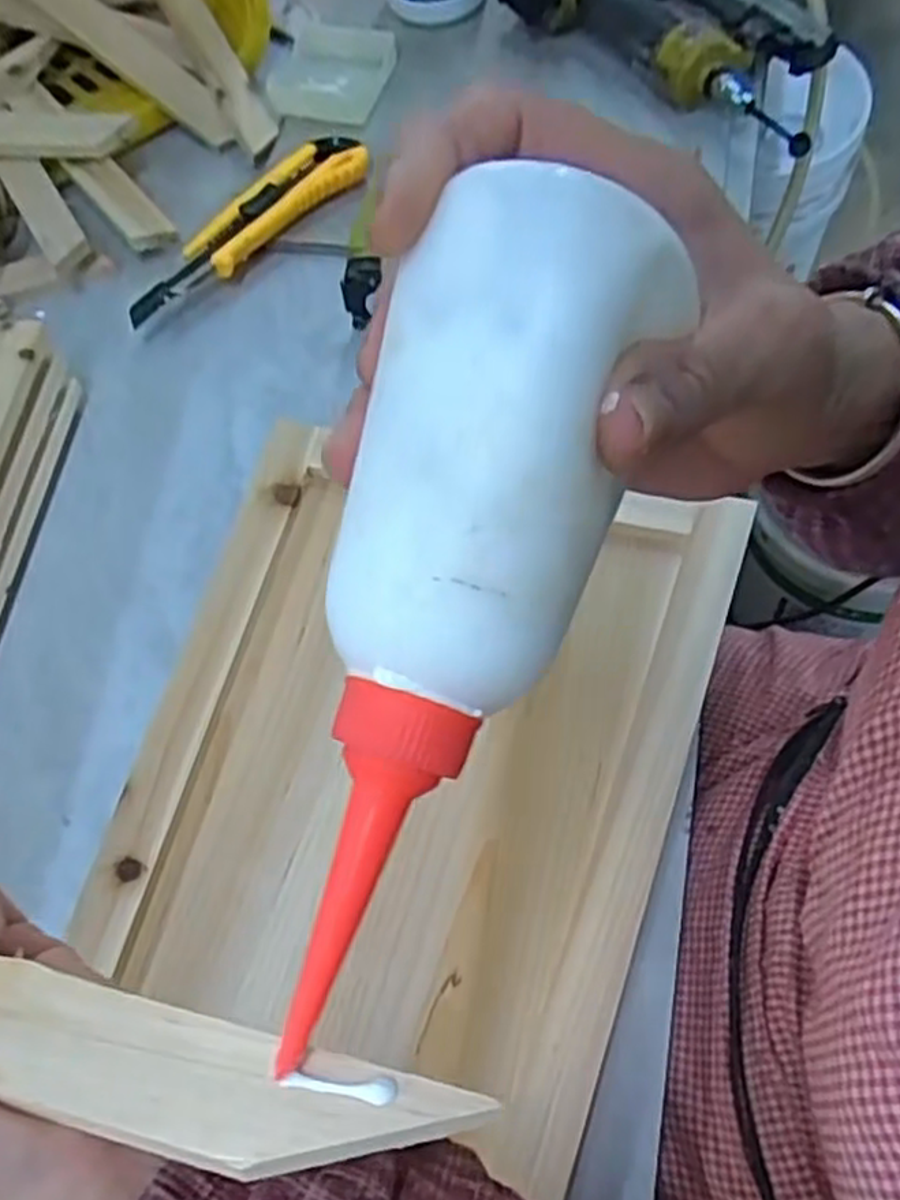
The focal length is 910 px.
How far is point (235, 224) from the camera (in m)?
0.556
